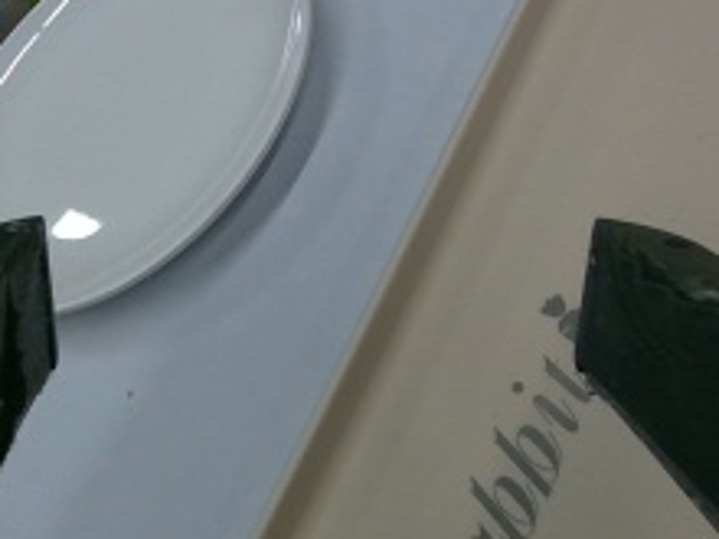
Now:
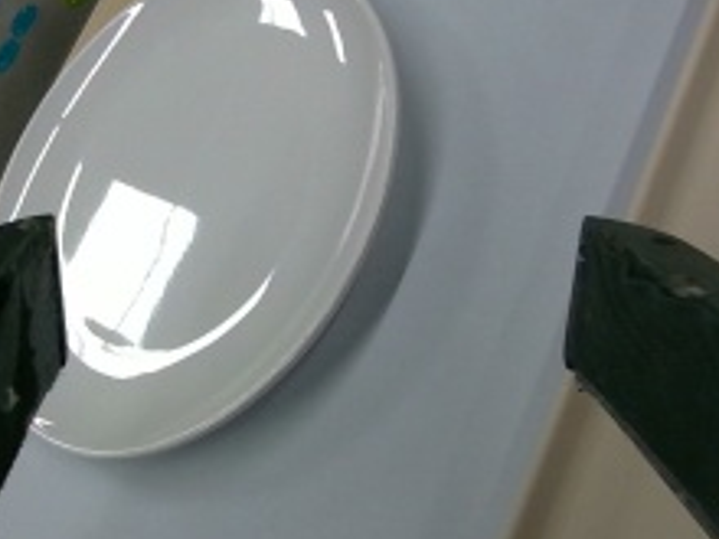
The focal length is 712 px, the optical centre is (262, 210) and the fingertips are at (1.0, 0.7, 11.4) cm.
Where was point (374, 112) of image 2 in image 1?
[288, 32]
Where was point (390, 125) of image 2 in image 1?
[302, 41]
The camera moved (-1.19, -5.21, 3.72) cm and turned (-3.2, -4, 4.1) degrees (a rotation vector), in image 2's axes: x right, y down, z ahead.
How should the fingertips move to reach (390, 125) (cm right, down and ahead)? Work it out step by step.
Same point in image 1: (302, 41)
Lens distortion: small
Corrected for the turn = (302, 41) rotated by (3.2, 4, -4.1) degrees = (339, -7)
Disparity in y = -7 - 125 = -132 px
Pixels from centre = -7 - 210 = -217 px
Depth = (focal length * move down - pixels from centre * move ahead) / disparity = (712 * (-5.21) - (-217) * 3.72) / (-132) = (-3709.52 - (-807.24)) / (-132) = -2902.28 / (-132) = 22.0 cm
Right of the camera = (x - centre x) * depth / focal length = (390 - 262) * 22.0 / 712 = 4.0 cm
Down from the camera = (y - centre y) * depth / focal length = (125 - 210) * 22.0 / 712 = -2.6 cm
From the fingertips = (right, down, depth) - fingertips = (4.0, -2.6, 22.0) - (1.0, 0.7, 11.4) = (3.0, -3.3, 10.6) cm
Would closing now pinch that exact spot? no
